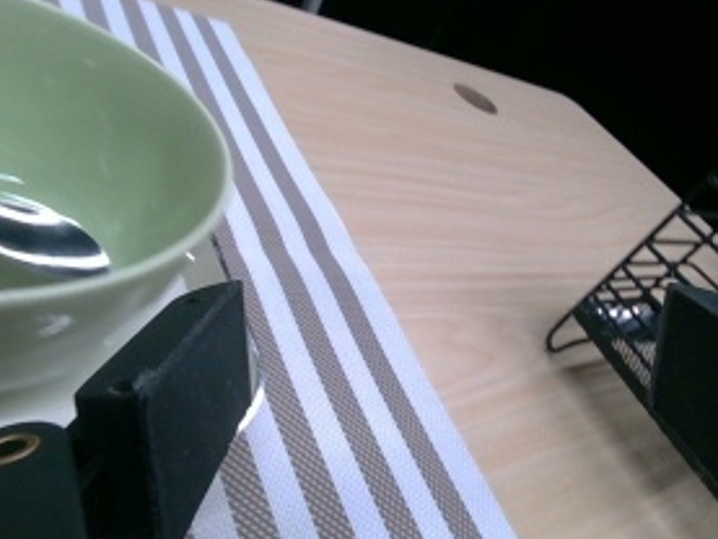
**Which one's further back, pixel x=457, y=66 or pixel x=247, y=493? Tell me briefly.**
Farther: pixel x=457, y=66

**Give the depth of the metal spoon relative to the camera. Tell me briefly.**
169 mm or so.

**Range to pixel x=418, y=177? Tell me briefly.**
Maybe 357 mm.

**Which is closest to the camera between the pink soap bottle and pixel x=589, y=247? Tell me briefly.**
I can't answer that: there isn't a pink soap bottle in the photo.

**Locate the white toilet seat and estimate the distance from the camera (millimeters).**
I can't find the white toilet seat in this picture.

